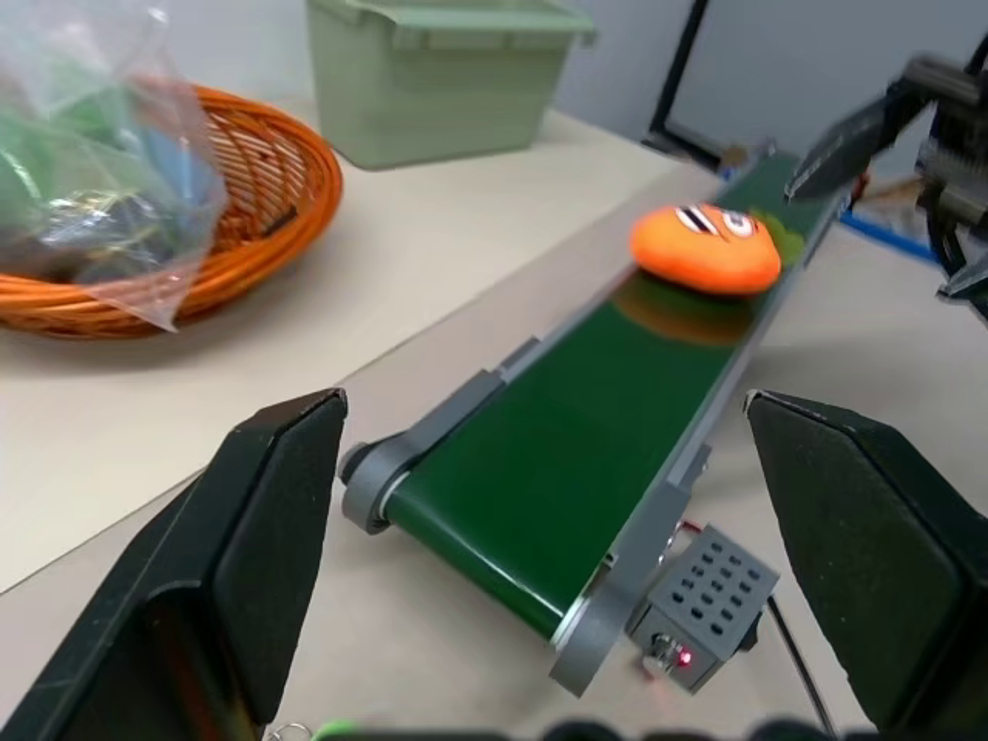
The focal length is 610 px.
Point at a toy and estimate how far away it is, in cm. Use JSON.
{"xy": [706, 247], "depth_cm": 36.0}
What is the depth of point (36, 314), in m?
0.256
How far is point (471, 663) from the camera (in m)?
0.237
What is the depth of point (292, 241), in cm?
34.4
